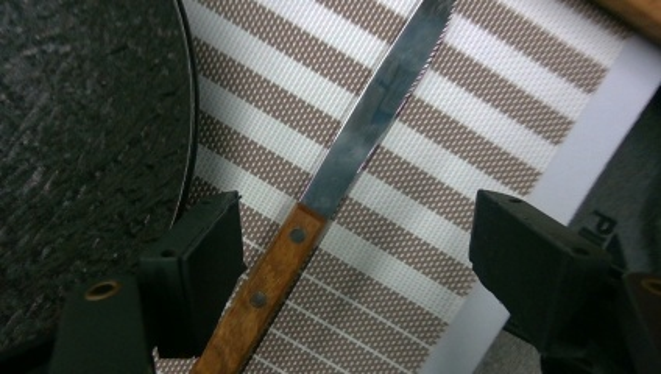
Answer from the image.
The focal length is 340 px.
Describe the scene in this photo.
A robot gripper hovers over a striped brown and white woven surface with a wooden-handled knife lying across it. A dark, textured round object is on the left, and part of a wooden item shows in the top right corner. A dark grey surface with some lettering is visible on the right.
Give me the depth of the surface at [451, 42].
0.125 m
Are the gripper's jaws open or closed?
The gripper's jaws are open, with a wide gap between them.
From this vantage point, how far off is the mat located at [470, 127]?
0.127 m
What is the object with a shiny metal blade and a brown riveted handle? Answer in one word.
Knife
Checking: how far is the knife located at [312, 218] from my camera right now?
0.122 m
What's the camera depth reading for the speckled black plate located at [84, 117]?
0.121 m
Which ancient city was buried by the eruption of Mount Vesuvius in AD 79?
The Roman city of Pompeii was buried by the eruption of Mount Vesuvius in AD 79.
